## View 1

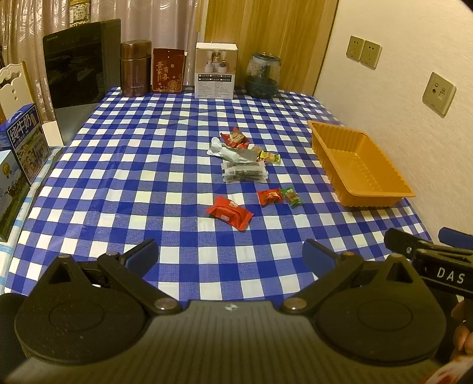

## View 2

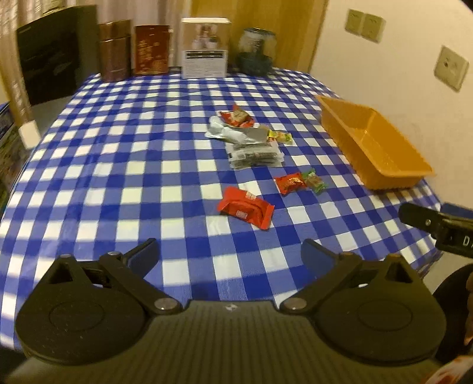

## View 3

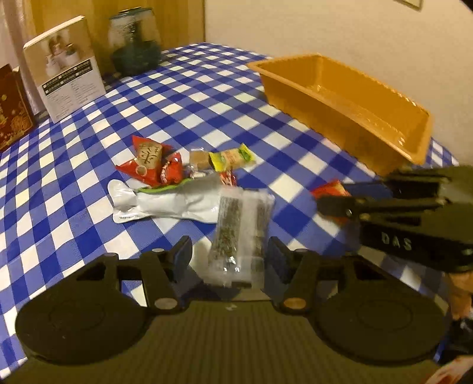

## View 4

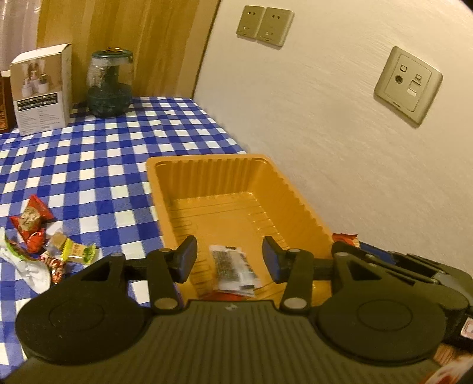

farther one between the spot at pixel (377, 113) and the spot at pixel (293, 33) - The spot at pixel (293, 33).
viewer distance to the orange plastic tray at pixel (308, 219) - 30 cm.
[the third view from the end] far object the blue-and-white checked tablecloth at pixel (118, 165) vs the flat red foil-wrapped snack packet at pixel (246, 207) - The blue-and-white checked tablecloth.
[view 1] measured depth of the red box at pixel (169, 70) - 64 cm.
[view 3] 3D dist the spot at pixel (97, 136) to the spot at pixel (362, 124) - 35 cm.
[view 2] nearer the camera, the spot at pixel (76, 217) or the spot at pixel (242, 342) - The spot at pixel (242, 342).
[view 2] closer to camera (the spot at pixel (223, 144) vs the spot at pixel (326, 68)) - The spot at pixel (223, 144).
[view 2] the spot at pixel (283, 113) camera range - 49 cm.
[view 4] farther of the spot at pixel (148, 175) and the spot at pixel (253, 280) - The spot at pixel (148, 175).
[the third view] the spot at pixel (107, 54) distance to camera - 43 cm.
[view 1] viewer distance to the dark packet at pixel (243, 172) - 41 cm.
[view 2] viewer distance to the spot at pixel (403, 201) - 33 cm.
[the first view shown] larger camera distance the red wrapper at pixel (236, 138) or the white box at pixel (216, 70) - The white box.
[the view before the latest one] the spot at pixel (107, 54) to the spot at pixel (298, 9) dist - 48 cm.
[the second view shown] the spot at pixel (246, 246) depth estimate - 25 cm.
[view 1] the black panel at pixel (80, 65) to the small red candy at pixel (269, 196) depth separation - 30 cm.
